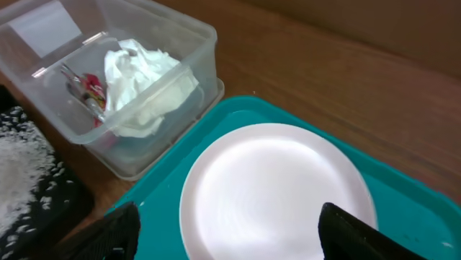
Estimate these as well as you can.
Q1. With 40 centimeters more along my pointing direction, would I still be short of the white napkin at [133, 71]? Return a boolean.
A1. False

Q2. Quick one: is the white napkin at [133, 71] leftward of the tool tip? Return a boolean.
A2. True

